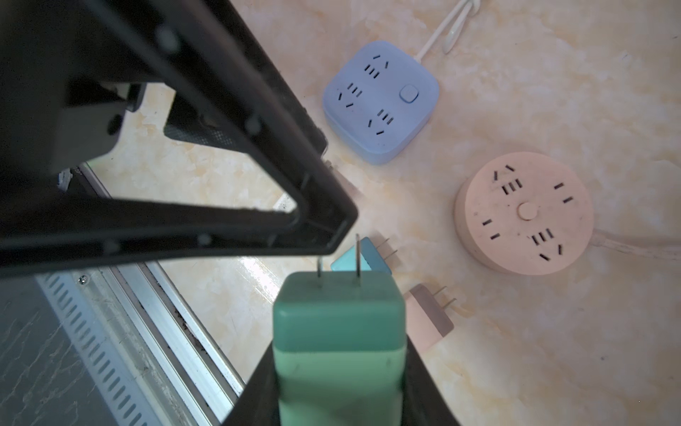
Input: Is the spot at pixel 372,370 more remote from the camera than the spot at pixel 520,80? Yes or no?
Output: no
Input: Is the spot at pixel 407,267 or the spot at pixel 400,381 the nearer one?
Output: spot at pixel 400,381
Input: So how far away from us is the spot at pixel 295,328 in this picture? In m, please. Just the number.
Output: 0.068
Input: Give me the depth of the spot at pixel 551,226. In m, please. Just the number.
Output: 0.199
Input: Range to the spot at pixel 336,50? In m, please. Just the number.
Output: 0.285
Input: How far is the spot at pixel 400,381 located from the spot at pixel 520,80? In m, please. Just the number.
Output: 0.305
